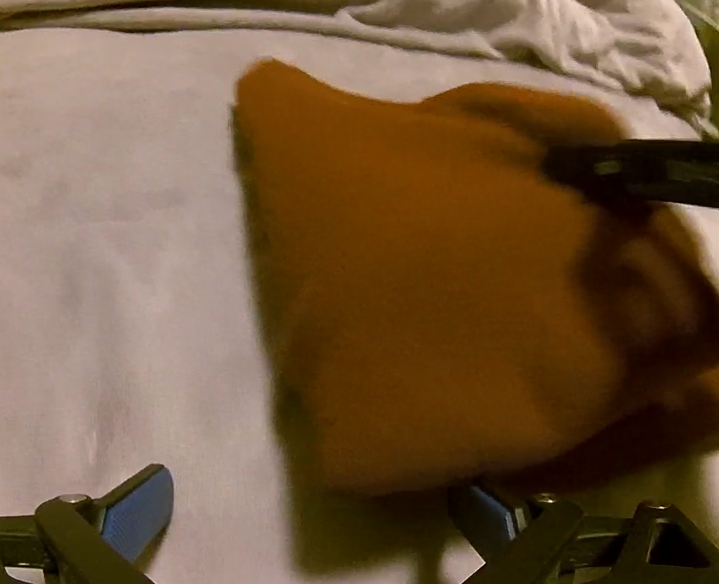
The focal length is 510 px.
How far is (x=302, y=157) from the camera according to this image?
192 millimetres

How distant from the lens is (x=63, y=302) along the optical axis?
182mm

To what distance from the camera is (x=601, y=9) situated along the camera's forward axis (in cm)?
59.7

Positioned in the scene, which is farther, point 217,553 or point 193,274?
point 193,274

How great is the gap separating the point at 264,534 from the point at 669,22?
837 millimetres

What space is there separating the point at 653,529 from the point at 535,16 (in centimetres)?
59.1

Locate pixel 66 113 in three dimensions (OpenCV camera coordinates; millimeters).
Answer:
(-184, -122, 273)

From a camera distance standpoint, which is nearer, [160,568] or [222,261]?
[160,568]

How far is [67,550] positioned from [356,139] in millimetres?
175

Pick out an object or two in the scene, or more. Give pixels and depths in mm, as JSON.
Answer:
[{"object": "lilac bed sheet", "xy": [0, 240], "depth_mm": 195}]

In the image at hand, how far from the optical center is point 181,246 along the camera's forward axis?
217 mm

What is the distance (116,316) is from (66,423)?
0.163 feet

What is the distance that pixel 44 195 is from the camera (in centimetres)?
22.0

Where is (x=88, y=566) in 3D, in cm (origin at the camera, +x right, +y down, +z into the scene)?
(-4.3, 4.3, 6.3)

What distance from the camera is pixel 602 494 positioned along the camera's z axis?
171mm

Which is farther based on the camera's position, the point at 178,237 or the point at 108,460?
the point at 178,237

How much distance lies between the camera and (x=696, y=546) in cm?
6.9

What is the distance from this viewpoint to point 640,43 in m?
0.575
